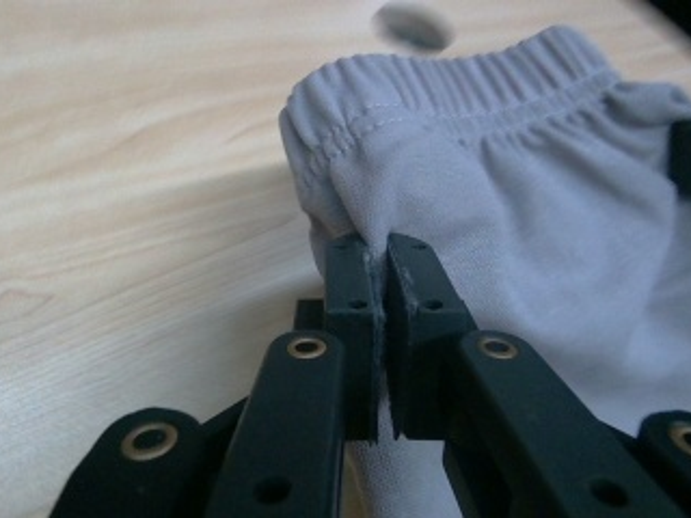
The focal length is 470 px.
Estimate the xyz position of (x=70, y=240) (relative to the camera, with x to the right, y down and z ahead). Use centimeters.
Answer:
(-9.8, -0.7, 16.3)

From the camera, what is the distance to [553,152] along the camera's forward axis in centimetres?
14.8

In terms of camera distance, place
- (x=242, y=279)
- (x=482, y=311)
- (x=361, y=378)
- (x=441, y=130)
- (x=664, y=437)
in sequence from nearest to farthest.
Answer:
(x=664, y=437) → (x=361, y=378) → (x=482, y=311) → (x=441, y=130) → (x=242, y=279)

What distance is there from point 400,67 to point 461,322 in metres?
0.104

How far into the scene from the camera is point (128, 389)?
143 millimetres

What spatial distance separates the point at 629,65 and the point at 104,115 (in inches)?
13.93

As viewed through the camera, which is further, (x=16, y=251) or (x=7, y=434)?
(x=16, y=251)

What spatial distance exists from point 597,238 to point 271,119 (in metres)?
0.150

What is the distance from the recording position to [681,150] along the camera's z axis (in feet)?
0.476

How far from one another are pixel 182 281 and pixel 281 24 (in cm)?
17.2

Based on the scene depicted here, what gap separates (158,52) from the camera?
0.225 meters

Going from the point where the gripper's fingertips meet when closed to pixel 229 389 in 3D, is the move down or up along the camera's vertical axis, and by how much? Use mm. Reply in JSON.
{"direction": "down", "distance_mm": 35}

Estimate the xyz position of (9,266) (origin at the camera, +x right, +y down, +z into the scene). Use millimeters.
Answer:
(-113, 3, 153)

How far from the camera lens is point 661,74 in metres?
0.352

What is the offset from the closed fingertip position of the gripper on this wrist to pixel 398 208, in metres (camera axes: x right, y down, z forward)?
(0.007, -0.020, 0.001)

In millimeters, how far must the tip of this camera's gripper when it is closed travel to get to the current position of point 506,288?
35

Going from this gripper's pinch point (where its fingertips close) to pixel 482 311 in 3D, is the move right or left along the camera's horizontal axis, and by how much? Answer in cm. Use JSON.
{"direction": "right", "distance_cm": 2.7}

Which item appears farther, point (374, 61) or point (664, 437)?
point (374, 61)

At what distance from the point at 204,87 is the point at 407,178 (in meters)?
0.146

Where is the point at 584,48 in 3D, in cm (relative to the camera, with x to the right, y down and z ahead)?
(8.1, -7.2, 16.1)

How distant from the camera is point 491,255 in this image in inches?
4.76

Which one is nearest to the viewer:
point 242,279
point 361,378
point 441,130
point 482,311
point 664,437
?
point 664,437

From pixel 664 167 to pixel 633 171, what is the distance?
1.5 centimetres

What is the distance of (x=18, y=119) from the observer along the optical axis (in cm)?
18.4

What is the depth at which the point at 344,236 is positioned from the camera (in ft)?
0.370

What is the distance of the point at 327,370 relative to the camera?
67 mm

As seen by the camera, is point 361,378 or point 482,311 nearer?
point 361,378
